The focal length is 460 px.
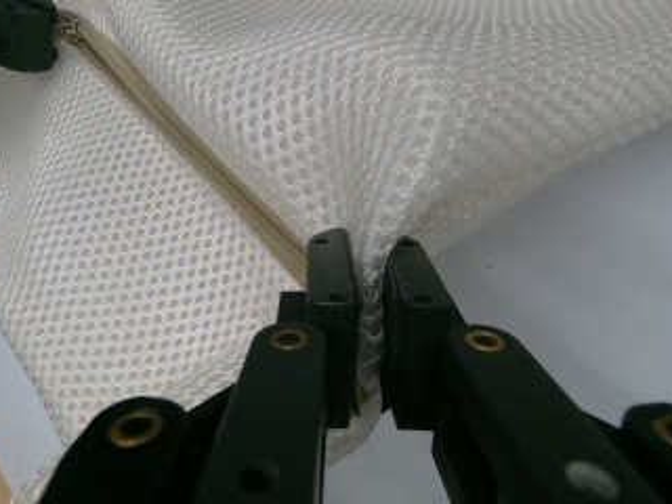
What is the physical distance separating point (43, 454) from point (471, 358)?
0.19 meters

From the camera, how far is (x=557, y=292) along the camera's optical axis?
16.6cm

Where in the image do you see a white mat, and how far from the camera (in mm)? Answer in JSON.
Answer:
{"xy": [488, 118], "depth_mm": 97}

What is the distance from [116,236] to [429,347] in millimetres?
112

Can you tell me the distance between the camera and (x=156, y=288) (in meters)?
0.13

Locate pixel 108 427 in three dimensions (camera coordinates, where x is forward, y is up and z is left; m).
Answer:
(0.055, -0.022, 0.028)

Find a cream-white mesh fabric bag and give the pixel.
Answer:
(192, 263)

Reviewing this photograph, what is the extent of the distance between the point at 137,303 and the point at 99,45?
0.11m

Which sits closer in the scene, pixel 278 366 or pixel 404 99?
pixel 278 366

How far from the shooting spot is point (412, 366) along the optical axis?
78mm

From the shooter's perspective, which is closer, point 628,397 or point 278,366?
point 278,366

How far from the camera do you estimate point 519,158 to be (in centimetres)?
10.6

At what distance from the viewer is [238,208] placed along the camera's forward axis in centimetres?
13.3

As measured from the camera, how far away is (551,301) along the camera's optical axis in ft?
0.54

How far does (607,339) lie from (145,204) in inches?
6.29

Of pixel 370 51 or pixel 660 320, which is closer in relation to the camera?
pixel 370 51

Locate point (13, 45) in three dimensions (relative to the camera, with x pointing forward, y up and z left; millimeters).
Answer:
(157, 74, 115)

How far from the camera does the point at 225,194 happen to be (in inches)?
5.38

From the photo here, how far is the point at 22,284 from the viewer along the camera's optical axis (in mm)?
149
